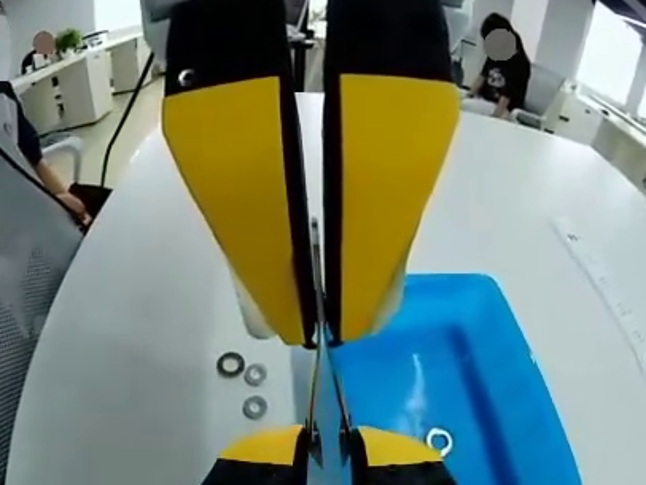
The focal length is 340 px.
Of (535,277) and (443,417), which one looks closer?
(443,417)

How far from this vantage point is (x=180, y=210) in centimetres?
33.6

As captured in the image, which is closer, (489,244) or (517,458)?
(517,458)

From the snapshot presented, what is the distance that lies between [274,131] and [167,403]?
19.8cm

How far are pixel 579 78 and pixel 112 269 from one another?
4.92m

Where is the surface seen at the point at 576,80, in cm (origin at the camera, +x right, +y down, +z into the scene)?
(311.2, -215.6, 297.0)

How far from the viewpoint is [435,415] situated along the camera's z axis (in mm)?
187

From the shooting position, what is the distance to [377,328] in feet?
0.20

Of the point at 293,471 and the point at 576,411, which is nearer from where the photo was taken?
the point at 293,471

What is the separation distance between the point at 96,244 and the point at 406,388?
1.032 feet

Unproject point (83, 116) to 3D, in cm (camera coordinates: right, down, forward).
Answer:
(-233.2, -129.8, 252.7)

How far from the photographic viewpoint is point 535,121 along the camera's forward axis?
5.657ft

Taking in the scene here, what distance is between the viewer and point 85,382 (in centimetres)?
18.0

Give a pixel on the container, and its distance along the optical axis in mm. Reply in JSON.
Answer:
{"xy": [489, 396], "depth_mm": 193}

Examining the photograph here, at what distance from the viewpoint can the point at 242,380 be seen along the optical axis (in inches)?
7.91

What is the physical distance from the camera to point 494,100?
6.138 ft

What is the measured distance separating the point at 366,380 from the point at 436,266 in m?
0.14

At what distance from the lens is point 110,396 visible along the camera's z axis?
0.579 ft
